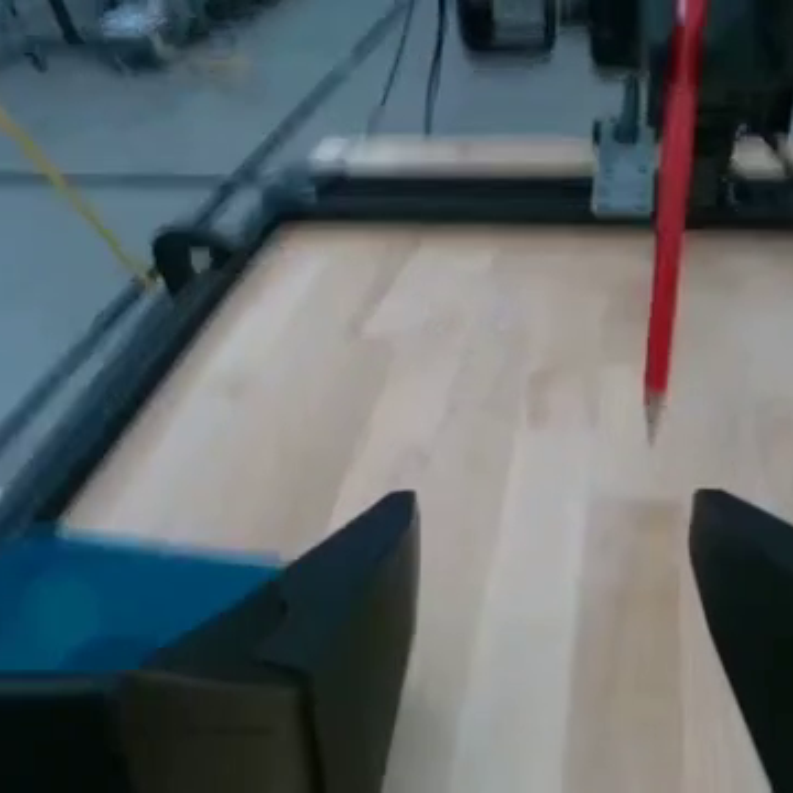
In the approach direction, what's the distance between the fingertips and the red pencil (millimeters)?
105 mm.

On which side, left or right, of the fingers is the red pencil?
Right.

